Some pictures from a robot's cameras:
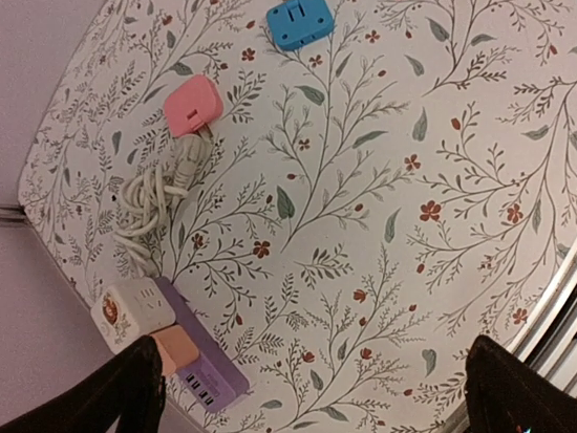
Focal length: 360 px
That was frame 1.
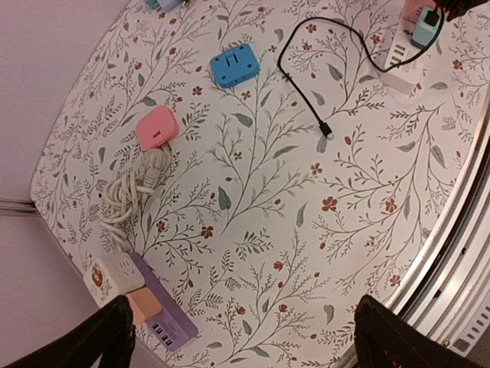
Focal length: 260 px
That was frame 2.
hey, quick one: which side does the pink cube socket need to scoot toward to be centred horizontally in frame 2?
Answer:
Right.
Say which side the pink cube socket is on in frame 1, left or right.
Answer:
Left.
